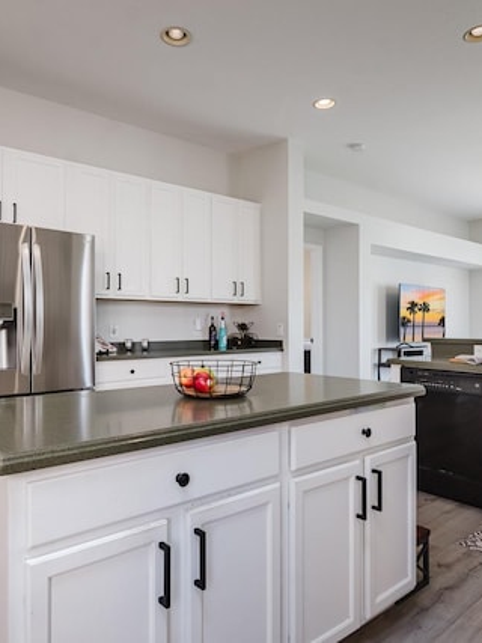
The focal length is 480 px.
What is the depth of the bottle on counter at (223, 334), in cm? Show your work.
Opposite edges: (221, 312), (222, 351)
True span ≈ 36.4 cm
Span in the image = √((222 - 221)² + (351 - 312)²) = 39 px
Depth = focal length × true span / span in the image = 480 × 36.4 / 39 = 448.0 cm
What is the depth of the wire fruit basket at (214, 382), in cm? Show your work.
Opposite edges: (171, 376), (256, 376)
True span ≈ 29.7 cm
Span in the image = 256 - 171 = 85 px
Depth = focal length × true span / span in the image = 480 × 29.7 / 85 = 167.7 cm
